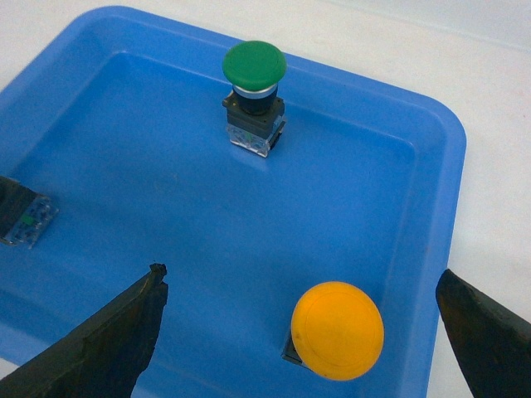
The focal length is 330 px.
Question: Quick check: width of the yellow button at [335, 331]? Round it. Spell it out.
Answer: four centimetres

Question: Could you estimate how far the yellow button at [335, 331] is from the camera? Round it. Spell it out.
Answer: fourteen centimetres

